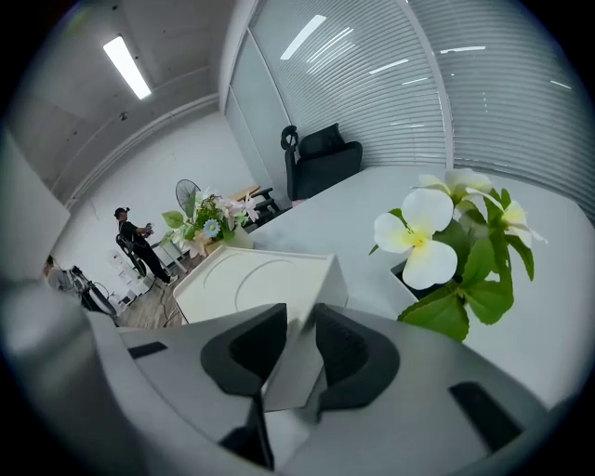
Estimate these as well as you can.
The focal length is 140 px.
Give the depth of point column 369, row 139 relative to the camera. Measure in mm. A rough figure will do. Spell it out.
Six hundred thirty-nine millimetres.
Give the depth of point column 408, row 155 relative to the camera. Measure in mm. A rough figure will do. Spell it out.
Five hundred twenty-one millimetres.
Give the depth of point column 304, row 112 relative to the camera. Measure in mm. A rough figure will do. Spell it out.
Eight hundred fifty-nine millimetres.
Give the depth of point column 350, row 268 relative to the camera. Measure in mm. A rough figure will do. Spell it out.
Two hundred eighteen millimetres.
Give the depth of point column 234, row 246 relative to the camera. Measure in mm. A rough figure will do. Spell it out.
Three hundred thirty-five millimetres.
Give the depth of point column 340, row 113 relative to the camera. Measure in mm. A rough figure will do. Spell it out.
Six hundred sixty-six millimetres.
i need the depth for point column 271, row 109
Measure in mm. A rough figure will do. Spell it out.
One thousand one hundred fifteen millimetres.
